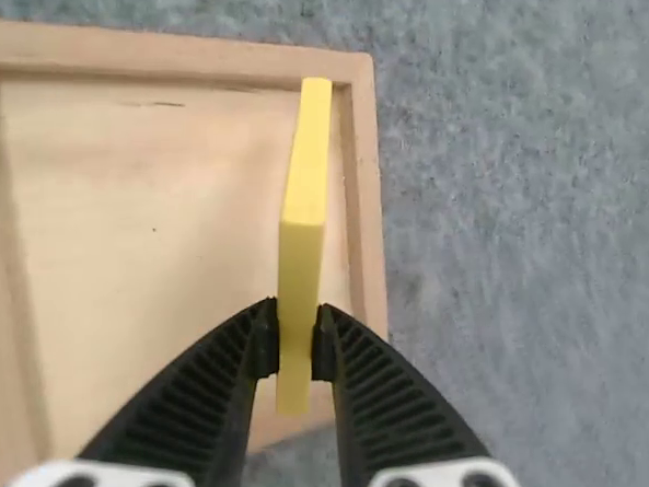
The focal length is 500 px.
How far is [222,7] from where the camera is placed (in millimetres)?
169

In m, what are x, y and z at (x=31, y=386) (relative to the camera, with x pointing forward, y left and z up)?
(0.133, 0.078, -0.038)

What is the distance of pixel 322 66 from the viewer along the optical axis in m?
0.182

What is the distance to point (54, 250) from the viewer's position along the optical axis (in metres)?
0.136

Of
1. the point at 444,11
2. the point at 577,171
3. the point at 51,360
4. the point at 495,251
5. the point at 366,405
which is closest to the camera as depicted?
the point at 366,405

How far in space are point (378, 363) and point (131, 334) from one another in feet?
0.274

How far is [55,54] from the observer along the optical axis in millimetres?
134

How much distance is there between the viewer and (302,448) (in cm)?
19.5

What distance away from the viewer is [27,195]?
0.131 meters

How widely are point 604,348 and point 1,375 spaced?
1.128 ft

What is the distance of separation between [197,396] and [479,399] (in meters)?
0.202

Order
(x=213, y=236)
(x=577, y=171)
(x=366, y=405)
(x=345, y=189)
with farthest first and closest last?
(x=577, y=171) → (x=345, y=189) → (x=213, y=236) → (x=366, y=405)

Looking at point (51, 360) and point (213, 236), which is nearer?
point (51, 360)

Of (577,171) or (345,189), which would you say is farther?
(577,171)

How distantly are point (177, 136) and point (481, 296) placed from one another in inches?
6.77

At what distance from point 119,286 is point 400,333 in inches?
4.87

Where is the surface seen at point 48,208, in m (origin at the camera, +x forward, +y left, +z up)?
(0.134, 0.075, 0.010)

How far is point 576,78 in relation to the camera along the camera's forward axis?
29.5 centimetres

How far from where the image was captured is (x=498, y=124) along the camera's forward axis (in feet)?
0.838

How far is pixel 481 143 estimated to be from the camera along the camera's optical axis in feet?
0.815

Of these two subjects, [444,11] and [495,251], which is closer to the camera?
[444,11]

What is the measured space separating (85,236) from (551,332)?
25.9 centimetres

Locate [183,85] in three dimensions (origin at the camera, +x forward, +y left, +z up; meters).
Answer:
(0.155, 0.045, 0.050)
